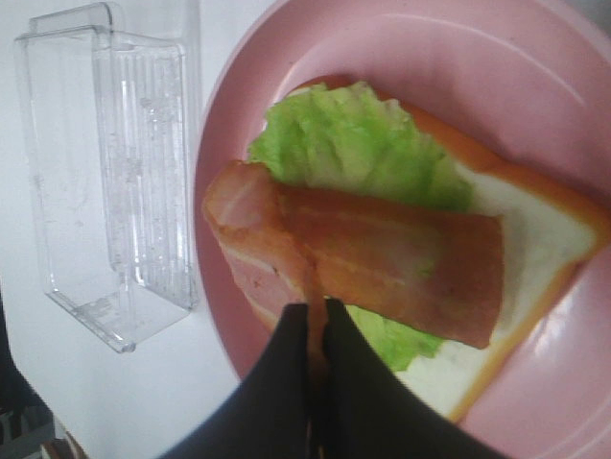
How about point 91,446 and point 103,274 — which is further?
point 91,446

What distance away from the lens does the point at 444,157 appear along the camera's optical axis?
147 mm

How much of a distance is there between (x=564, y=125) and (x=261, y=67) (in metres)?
0.119

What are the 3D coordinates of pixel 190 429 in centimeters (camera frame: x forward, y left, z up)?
(36.2, 8.5, -14.7)

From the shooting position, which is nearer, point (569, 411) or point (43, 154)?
point (569, 411)

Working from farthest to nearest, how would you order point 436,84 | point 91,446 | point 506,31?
point 91,446 > point 436,84 > point 506,31

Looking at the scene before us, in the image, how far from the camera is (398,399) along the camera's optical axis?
7.6cm

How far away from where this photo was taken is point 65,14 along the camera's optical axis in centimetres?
26.5

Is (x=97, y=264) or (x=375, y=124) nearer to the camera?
(x=375, y=124)

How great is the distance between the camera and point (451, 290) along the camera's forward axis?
0.150m

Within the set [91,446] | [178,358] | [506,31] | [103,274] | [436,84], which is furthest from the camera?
[91,446]

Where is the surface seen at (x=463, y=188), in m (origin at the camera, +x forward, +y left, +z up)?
(0.145, -0.048, 0.012)

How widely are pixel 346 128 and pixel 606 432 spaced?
12.5 cm

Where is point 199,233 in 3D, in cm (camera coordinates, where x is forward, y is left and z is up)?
(23.8, 5.2, -0.2)

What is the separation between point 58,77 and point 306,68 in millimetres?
268

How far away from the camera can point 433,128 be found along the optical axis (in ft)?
0.510

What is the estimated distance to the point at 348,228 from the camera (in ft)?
0.559

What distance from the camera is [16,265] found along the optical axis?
58.3cm

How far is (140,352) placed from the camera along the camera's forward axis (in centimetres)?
39.4

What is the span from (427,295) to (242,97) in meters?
0.120

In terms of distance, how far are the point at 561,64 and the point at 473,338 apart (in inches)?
3.32

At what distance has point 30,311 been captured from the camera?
580 mm

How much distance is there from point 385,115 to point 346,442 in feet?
0.372
